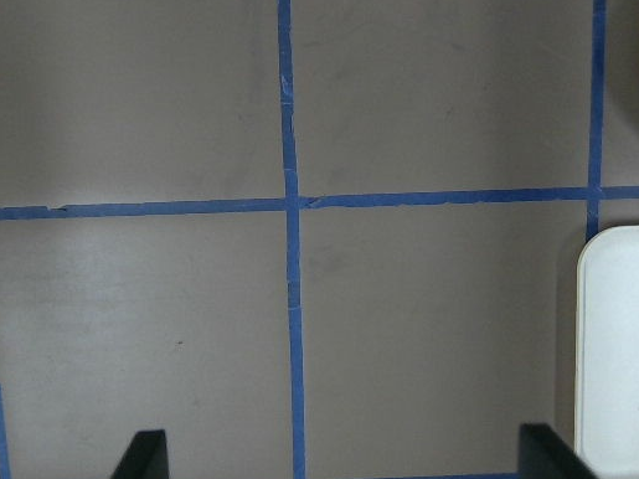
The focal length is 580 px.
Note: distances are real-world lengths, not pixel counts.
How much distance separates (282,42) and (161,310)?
0.23 m

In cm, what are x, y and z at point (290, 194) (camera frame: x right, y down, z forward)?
(-2.2, -3.5, 45.1)

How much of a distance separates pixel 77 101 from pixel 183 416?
10.45 inches

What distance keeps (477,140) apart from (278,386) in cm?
25.3

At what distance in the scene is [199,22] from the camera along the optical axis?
426mm

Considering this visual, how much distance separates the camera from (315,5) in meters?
0.43

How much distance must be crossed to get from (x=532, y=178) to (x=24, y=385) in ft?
1.45

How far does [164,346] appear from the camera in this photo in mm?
465

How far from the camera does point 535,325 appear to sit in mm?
478

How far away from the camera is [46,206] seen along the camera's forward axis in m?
0.44

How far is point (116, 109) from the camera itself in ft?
1.42

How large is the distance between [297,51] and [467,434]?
1.118 ft

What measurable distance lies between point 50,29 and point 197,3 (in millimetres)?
112

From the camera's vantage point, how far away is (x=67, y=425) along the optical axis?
472 millimetres

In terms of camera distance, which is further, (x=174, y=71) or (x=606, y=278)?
(x=606, y=278)

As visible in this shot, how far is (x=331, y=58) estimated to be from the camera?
1.430ft

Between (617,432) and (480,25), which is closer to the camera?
(480,25)

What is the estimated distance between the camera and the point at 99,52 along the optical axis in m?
0.43

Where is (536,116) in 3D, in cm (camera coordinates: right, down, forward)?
(16.7, -9.5, 45.0)

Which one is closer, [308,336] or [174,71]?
[174,71]

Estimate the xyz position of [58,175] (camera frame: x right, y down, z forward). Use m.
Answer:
(-0.202, -0.049, 0.439)
